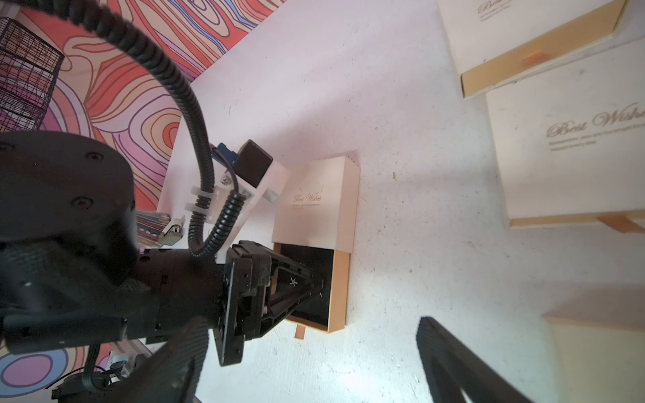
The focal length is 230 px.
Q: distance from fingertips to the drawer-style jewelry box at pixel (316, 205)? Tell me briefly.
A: Around 16.6 cm, I'd say.
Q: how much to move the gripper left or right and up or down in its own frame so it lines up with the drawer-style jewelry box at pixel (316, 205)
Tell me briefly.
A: It's 0.2 cm right and 3.0 cm down.
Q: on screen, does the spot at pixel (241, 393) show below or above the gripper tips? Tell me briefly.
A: The spot at pixel (241, 393) appears below the gripper tips in the camera image.
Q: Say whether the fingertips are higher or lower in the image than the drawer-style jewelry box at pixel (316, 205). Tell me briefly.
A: In the image, the fingertips appear lower than the drawer-style jewelry box at pixel (316, 205).
